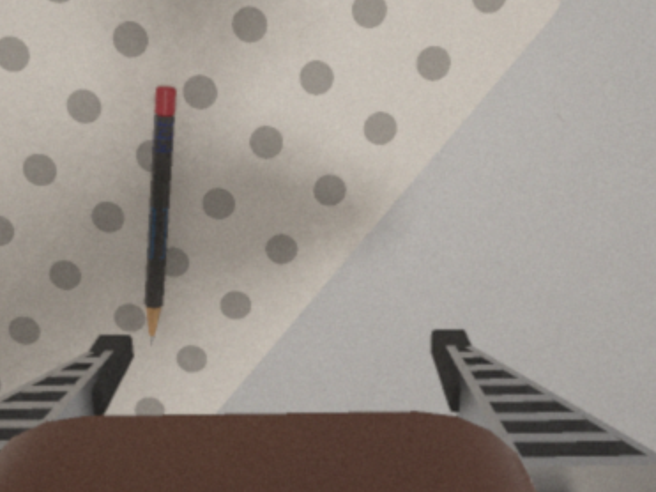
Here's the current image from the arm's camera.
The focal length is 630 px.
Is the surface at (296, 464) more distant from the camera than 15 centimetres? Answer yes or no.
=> no
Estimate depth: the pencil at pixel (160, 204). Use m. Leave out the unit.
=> 0.272
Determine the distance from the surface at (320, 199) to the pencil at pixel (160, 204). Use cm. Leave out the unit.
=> 7.1
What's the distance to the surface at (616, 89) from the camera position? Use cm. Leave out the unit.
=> 27.3
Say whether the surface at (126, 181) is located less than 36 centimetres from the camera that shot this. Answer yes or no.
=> yes
